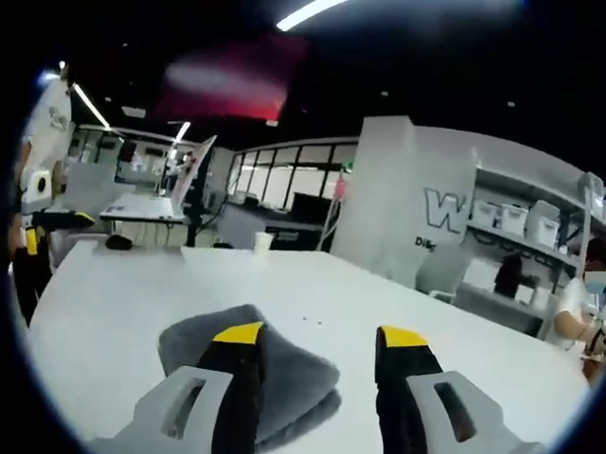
camera to the towel seen at x=284, y=374 distance pls
Measure in m. Round it. Number only.
0.2
So which is further, the paper cup seen at x=262, y=242 or the point at x=323, y=189?
point at x=323, y=189
Which one is more distant from the lens: the point at x=330, y=339 or the point at x=321, y=377?
point at x=330, y=339
Checking: how far is the towel seen at x=284, y=374 from the paper cup seen at x=262, y=242 (m)? Round it. Number only.
0.6
Nearer to camera: the point at x=434, y=225, or the point at x=320, y=188?
point at x=434, y=225
Determine the distance from the point at x=354, y=230 to the point at x=323, y=189. Measure in m. Round it. Number only.
1.4
